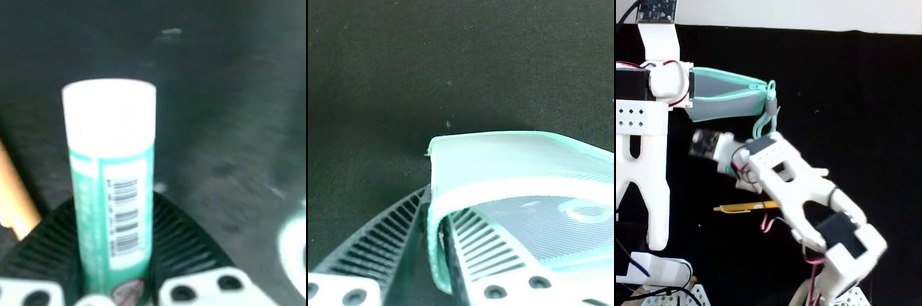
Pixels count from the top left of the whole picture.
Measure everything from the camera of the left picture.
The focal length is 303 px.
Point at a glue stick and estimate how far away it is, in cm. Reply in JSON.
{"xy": [114, 166], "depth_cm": 7.7}
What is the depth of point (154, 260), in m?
0.088
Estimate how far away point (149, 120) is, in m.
0.080
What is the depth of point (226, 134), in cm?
16.0
